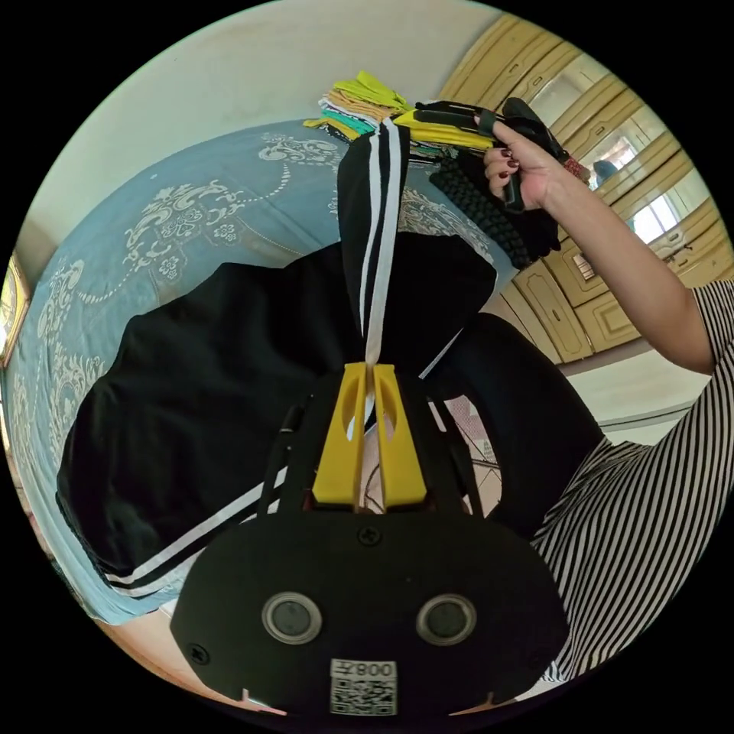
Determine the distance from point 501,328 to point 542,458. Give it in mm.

It comes to 260 millimetres.

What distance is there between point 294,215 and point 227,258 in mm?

approx 168 millimetres

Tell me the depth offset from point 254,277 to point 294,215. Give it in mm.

Close to 82 millimetres.

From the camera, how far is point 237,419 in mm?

Estimated at 224 millimetres.

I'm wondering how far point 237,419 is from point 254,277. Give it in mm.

~206 millimetres

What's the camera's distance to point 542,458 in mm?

279 millimetres, roughly.

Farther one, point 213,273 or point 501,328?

My answer is point 501,328.

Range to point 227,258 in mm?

300 millimetres from the camera.

